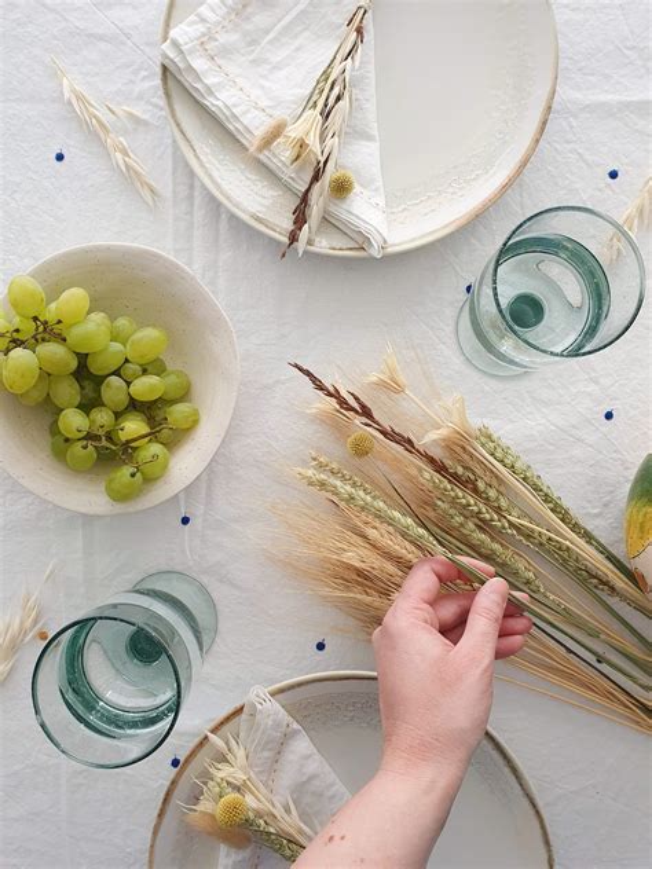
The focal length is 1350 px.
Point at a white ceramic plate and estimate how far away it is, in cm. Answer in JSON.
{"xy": [355, 755], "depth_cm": 89.9}
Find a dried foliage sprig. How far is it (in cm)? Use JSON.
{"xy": [106, 135], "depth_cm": 91.3}
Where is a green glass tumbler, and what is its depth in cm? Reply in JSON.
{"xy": [124, 671], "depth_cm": 86.8}
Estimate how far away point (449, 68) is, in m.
0.91
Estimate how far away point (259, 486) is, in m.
0.92
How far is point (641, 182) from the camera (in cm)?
93.6
